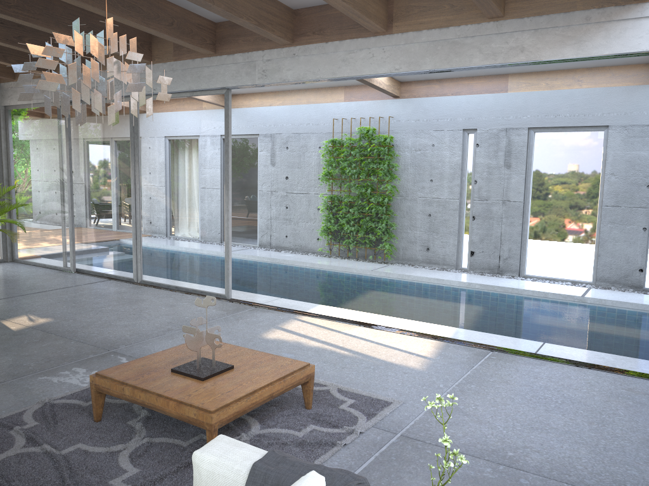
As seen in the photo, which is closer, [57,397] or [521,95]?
[57,397]

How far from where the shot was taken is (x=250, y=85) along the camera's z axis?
22.3 feet

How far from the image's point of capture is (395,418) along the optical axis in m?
3.95

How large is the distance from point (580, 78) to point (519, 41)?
14.4ft

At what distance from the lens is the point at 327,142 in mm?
10897

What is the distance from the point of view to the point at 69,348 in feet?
17.5

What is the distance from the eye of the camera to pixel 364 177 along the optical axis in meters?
10.6

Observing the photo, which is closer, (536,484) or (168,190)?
(536,484)

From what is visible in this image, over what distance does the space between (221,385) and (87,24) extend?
5.23 m

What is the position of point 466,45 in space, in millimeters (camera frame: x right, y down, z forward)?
(1342, -1876, 5323)

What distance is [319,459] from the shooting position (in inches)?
132

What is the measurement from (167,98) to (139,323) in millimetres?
3709

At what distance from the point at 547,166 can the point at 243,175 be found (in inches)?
254

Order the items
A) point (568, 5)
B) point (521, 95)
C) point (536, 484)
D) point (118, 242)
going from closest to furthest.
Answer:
point (536, 484) < point (568, 5) < point (118, 242) < point (521, 95)

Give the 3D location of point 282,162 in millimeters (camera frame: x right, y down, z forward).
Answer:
(-877, -1706, 11869)

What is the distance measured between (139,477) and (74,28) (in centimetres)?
242

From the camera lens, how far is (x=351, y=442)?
3.58 m

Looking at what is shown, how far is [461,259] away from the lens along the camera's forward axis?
32.8 feet

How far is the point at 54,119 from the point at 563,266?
8.57m

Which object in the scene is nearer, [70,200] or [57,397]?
[57,397]

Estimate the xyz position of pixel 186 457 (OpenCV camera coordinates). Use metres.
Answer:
(-0.82, 1.27, 3.34)

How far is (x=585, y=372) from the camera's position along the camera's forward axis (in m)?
4.96

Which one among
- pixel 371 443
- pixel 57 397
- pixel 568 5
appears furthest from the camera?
pixel 568 5
